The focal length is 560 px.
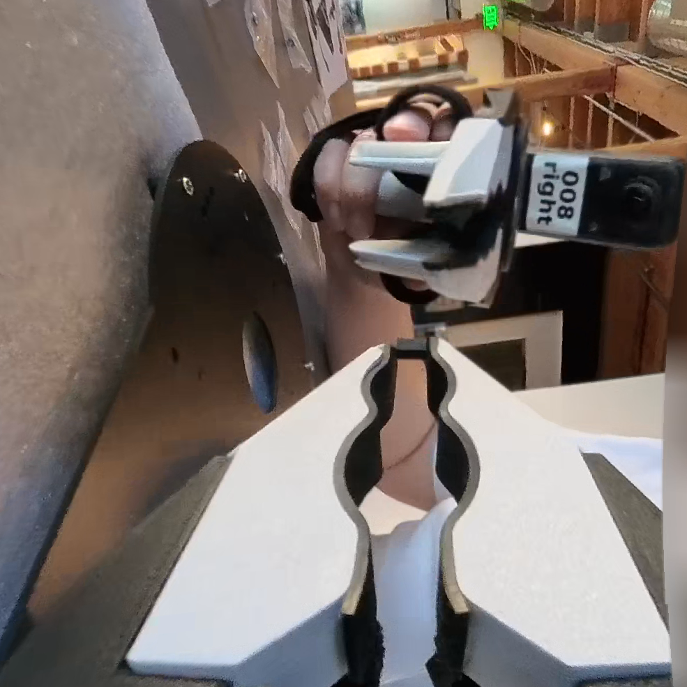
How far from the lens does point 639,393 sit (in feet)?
10.845

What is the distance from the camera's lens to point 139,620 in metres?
0.070

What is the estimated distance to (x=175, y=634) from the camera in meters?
0.068

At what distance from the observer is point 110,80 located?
0.168m

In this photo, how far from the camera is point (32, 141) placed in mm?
129

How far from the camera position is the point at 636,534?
72mm

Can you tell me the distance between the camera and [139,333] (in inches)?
5.64

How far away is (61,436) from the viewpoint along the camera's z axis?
0.117 m

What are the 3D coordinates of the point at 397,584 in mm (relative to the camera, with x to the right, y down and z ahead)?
(37, 149, 326)

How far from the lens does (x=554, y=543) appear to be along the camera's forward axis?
7.3 centimetres
